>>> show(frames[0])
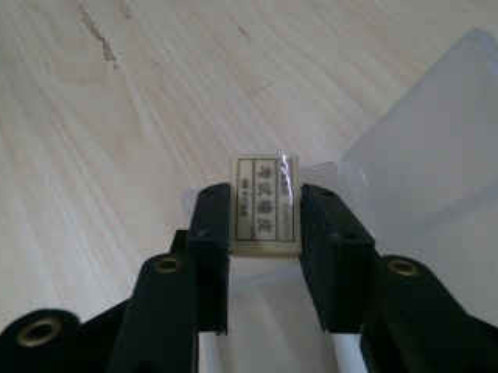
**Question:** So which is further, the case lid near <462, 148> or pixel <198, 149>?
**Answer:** Pixel <198, 149>

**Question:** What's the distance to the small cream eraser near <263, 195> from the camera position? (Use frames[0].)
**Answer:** 92mm

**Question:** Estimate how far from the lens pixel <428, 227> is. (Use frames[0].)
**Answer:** 118mm

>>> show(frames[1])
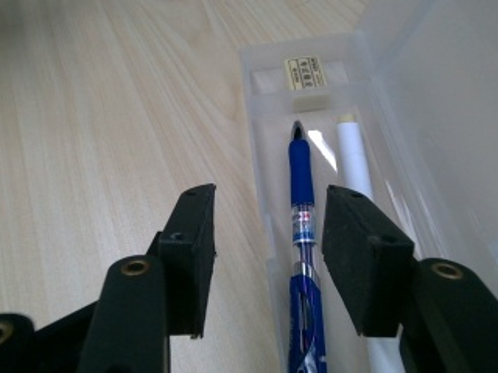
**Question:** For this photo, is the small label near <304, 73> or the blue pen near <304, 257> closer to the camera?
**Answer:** The blue pen

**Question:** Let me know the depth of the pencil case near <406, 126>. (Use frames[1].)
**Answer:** 172mm

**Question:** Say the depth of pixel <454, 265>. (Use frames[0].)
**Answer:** 121mm

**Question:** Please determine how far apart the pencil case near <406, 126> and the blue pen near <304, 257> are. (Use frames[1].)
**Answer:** 84mm

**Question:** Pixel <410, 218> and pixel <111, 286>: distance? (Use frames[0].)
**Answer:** 127mm

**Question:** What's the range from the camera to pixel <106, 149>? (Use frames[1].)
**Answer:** 207mm

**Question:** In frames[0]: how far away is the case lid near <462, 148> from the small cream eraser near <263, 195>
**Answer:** 60mm

